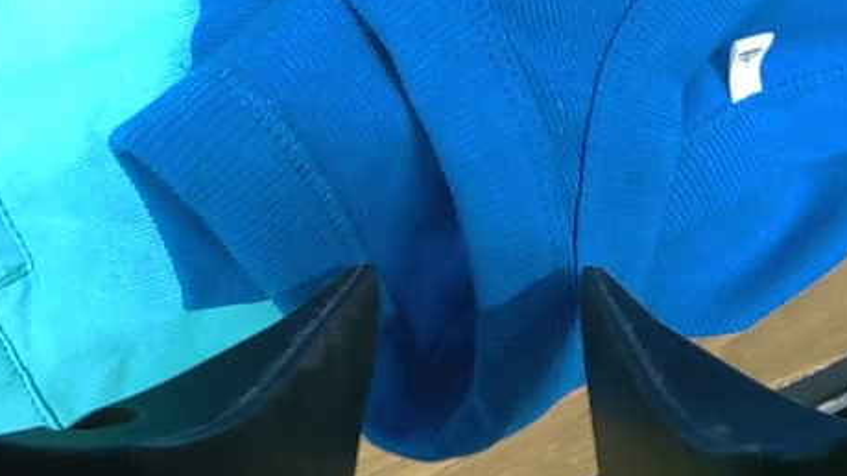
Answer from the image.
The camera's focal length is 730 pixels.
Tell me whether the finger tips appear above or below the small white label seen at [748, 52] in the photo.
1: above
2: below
2
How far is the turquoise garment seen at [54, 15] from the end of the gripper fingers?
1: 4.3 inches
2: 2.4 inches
1
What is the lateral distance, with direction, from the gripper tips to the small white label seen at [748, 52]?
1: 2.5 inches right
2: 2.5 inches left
1
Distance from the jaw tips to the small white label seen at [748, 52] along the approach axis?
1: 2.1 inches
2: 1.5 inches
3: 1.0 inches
1
